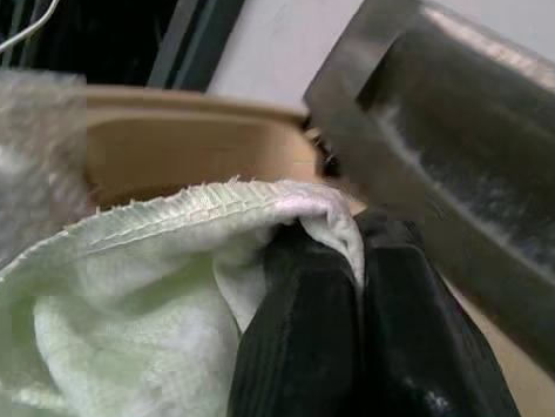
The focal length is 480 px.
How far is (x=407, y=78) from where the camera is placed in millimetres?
397

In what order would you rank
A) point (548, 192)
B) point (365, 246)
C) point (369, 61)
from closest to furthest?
point (365, 246) → point (548, 192) → point (369, 61)

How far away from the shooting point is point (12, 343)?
0.330ft

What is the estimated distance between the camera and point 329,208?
77mm

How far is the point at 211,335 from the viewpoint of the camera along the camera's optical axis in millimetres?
87

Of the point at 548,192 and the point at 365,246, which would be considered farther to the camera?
the point at 548,192

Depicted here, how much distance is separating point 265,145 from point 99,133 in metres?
0.170

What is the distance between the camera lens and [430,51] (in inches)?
15.18

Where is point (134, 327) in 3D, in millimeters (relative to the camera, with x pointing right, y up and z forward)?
(-27, -22, 92)

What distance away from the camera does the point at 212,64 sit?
32.19 inches

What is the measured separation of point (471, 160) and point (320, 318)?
0.340 m

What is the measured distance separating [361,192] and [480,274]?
0.119 meters

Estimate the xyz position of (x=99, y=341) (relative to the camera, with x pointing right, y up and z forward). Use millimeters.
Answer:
(-33, -24, 92)

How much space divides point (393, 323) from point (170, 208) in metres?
0.044

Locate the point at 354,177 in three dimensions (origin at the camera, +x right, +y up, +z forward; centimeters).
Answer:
(6.8, 2.7, 41.7)

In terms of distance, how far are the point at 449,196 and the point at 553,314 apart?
4.40 inches

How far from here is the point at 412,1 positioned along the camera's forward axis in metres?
0.397

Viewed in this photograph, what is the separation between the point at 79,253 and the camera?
0.091 m

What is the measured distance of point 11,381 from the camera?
0.099 m

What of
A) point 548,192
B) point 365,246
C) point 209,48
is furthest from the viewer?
point 209,48

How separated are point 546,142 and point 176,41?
627mm

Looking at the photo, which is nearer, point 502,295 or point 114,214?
point 114,214

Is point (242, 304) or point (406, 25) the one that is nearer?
point (242, 304)
